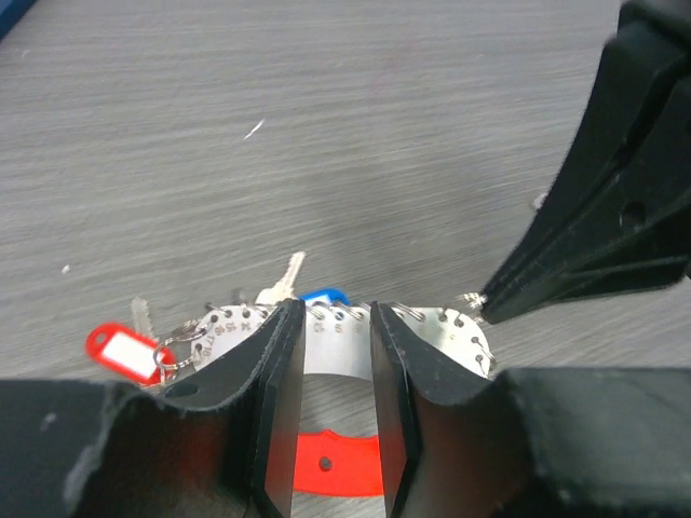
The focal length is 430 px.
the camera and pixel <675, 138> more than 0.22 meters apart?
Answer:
no
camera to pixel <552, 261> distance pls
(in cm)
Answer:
16.4 centimeters
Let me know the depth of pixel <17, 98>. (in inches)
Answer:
11.3 inches
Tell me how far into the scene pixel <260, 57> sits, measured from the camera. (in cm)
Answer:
35.7 centimeters
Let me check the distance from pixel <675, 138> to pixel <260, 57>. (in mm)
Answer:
322 millimeters
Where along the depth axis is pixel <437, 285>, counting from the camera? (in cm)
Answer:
28.7 centimeters
